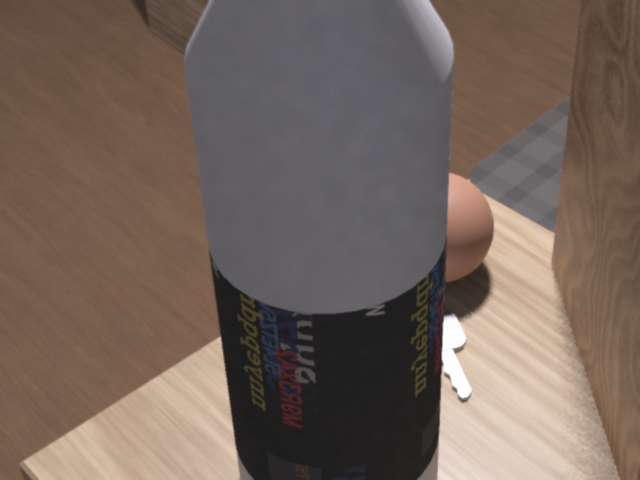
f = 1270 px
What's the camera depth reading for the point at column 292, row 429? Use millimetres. The point at column 292, row 429 sits about 481 mm away.
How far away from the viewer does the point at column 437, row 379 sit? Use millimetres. Around 501 mm.
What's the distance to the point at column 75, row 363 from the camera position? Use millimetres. Depth: 1576 mm.
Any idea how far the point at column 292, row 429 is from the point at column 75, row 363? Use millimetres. They're about 1136 mm apart.
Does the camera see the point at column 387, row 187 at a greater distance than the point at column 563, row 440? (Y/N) N
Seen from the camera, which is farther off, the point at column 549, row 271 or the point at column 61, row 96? I'd go with the point at column 61, row 96.
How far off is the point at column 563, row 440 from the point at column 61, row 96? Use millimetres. Close to 1534 mm.
